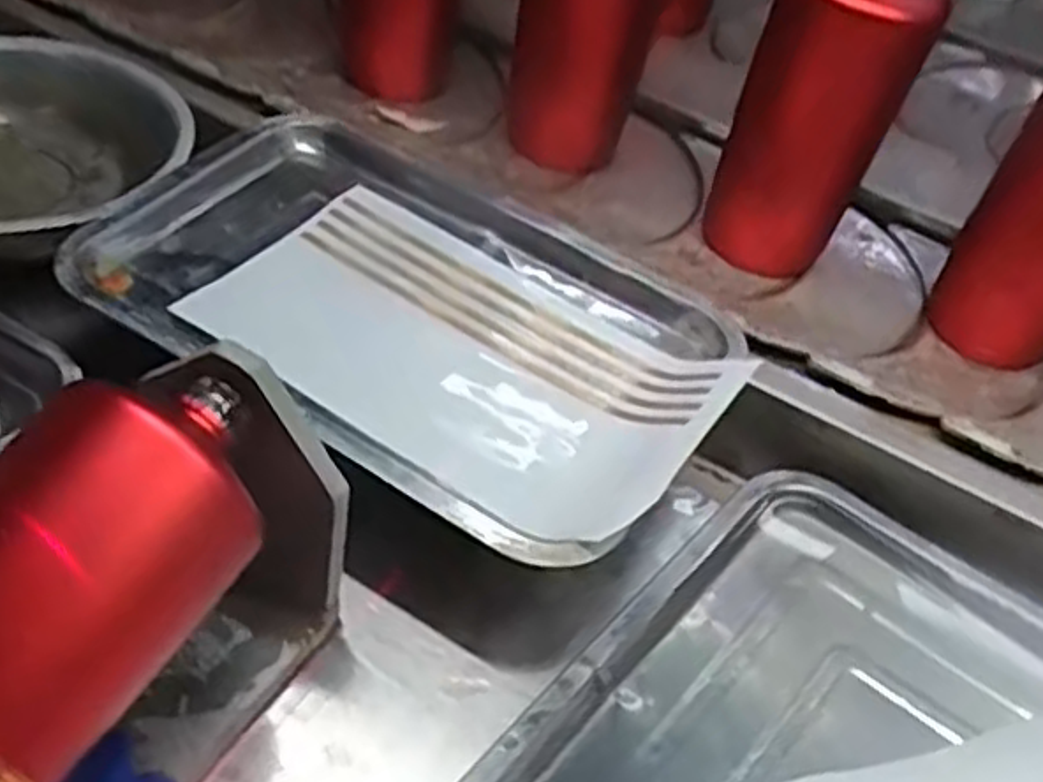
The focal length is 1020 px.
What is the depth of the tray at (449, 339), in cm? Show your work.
Endpoints: (154, 179), (667, 491)
Physical span: about 30.6 cm
Span in the image = sqrt((667 - 154)^2 + (491 - 179)^2) = 600 px
Depth = focal length * physical span / span in the image = 1020 * 30.6 / 600 = 52.0 cm
